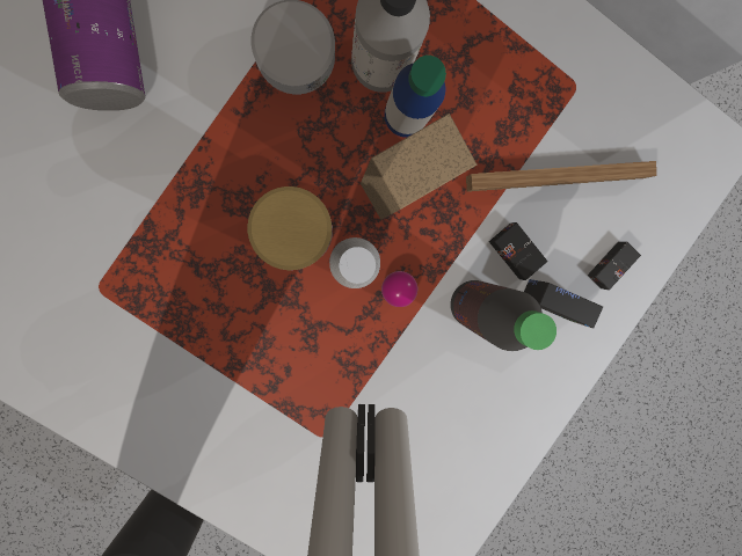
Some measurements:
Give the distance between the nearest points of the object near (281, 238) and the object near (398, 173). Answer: 1.9in
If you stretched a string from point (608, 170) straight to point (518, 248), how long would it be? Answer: 5.2in
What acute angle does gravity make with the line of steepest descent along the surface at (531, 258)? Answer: 90 degrees
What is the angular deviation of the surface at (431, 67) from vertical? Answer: 90 degrees
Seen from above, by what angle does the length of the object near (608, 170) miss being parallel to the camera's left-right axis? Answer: 5 degrees
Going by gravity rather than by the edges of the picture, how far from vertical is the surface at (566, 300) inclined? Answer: 90 degrees
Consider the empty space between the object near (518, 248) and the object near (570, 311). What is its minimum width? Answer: 0.3in
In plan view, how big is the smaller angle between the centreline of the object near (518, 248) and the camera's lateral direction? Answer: 50 degrees
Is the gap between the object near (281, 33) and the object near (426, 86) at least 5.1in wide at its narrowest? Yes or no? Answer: No
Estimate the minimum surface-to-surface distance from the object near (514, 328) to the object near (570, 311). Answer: 1.1in
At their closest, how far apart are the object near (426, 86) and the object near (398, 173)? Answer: 0.7in
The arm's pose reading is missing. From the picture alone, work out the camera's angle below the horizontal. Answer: 84 degrees
